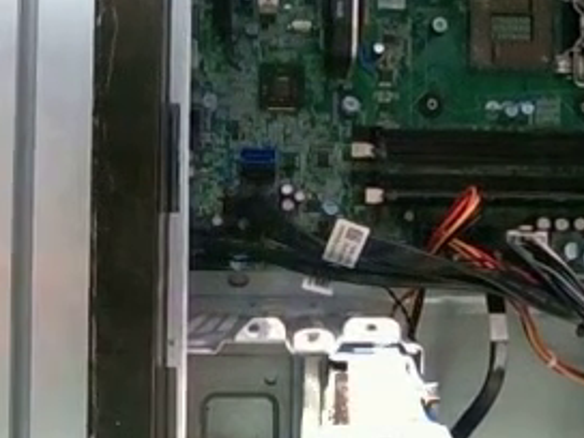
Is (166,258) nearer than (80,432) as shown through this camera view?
Yes

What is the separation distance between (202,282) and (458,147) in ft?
0.447

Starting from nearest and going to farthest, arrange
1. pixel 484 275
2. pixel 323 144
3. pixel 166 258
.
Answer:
pixel 166 258 → pixel 484 275 → pixel 323 144

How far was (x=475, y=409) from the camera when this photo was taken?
363 mm

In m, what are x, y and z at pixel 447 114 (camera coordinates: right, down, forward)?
(0.074, -0.050, 0.404)

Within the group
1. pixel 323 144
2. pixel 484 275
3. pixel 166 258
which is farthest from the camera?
pixel 323 144

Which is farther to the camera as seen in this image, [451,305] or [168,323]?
[451,305]

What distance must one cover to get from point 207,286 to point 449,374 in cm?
12.6

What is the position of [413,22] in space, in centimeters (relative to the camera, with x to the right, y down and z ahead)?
(5.8, -9.4, 40.6)

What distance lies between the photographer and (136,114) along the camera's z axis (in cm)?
24.4

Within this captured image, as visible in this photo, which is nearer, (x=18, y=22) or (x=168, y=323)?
(x=168, y=323)

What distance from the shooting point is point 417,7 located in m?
0.406

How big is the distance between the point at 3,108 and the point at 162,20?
0.651 feet

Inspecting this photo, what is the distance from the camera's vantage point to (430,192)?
38.9 centimetres

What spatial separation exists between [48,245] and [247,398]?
0.395 feet

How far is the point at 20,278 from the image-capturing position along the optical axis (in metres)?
0.414

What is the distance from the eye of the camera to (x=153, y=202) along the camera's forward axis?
243 mm

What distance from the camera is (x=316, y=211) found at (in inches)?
15.76

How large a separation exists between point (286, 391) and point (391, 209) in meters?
0.102

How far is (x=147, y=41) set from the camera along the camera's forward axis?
245mm

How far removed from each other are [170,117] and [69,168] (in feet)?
0.594

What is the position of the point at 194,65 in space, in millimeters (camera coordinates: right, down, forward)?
(-45, -71, 401)

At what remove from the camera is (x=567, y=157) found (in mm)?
399
